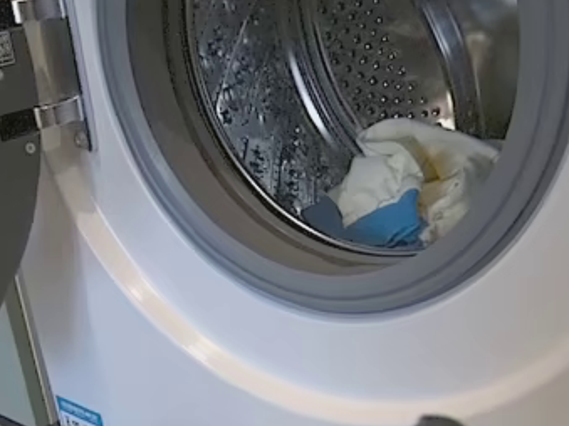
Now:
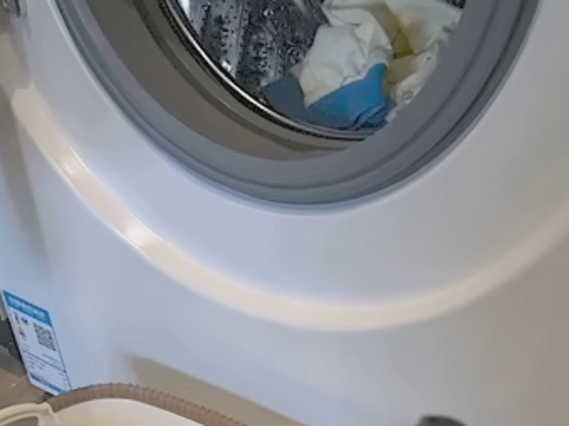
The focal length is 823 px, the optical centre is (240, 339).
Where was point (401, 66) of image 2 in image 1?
[431, 190]
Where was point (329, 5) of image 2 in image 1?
[363, 138]
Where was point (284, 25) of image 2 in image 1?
[311, 153]
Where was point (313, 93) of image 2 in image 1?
[351, 214]
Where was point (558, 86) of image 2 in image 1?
out of view
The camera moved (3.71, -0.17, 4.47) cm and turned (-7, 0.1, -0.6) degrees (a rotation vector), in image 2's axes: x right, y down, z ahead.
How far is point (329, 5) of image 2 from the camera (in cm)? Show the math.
Same point in image 1: (363, 138)
Lens distortion: small
Without the rotation = (363, 138) rotated by (7, -0.1, 0.6) degrees = (369, 29)
Parallax in x = 369 - 329 = 40 px
Pixels from centre = 369 - 240 = 129 px
Depth = (focal length * move right - pixels from centre * move ahead) / parallax = (823 * 3.71 - 129 * 4.47) / 40 = (3053.33 - 576.63) / 40 = 2476.7 / 40 = 61.9 cm
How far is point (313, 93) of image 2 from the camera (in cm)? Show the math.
Same point in image 1: (351, 214)
Lens distortion: small
Without the rotation = (351, 214) rotated by (7, -0.1, 0.6) degrees = (354, 110)
Parallax in x = 354 - 313 = 41 px
Pixels from centre = 354 - 240 = 114 px
Depth = (focal length * move right - pixels from centre * move ahead) / parallax = (823 * 3.71 - 114 * 4.47) / 41 = (3053.33 - 509.58) / 41 = 2543.75 / 41 = 62.0 cm
